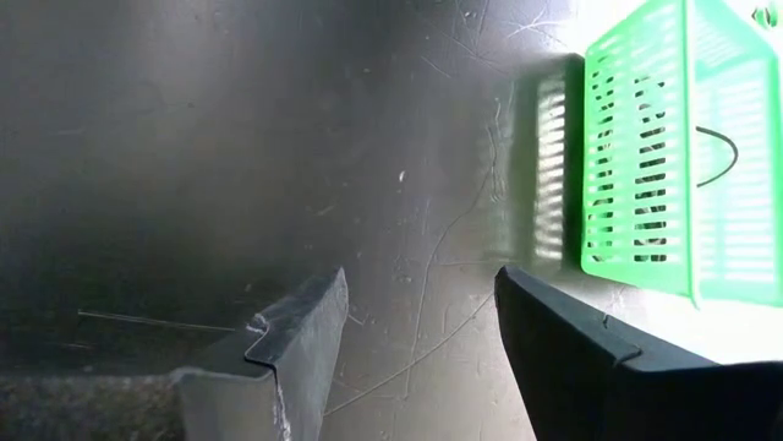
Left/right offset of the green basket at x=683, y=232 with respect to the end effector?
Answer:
right 0.105 m
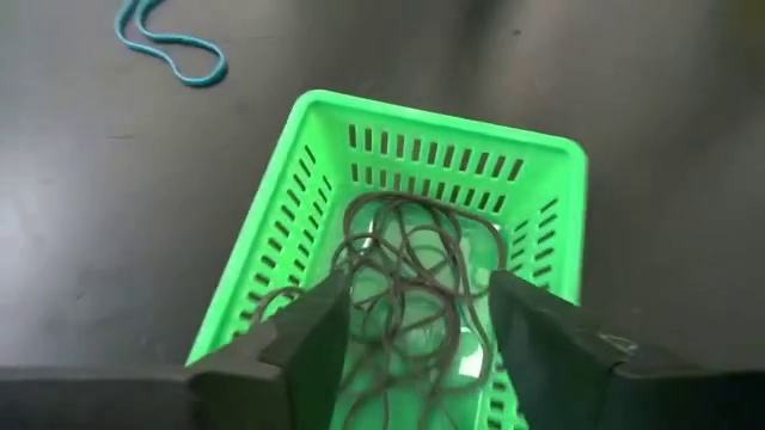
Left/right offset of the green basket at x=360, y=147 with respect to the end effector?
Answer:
left 0.021 m
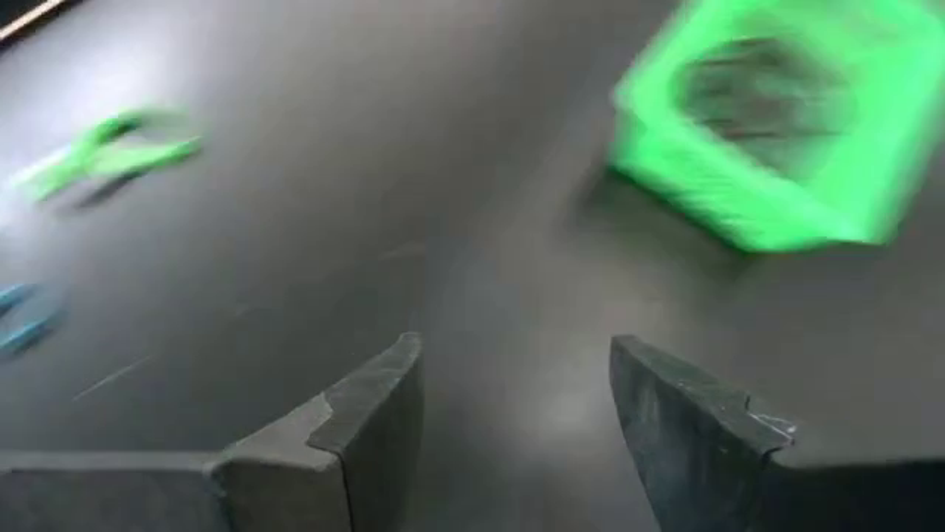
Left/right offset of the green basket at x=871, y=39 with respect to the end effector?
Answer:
right 0.201 m
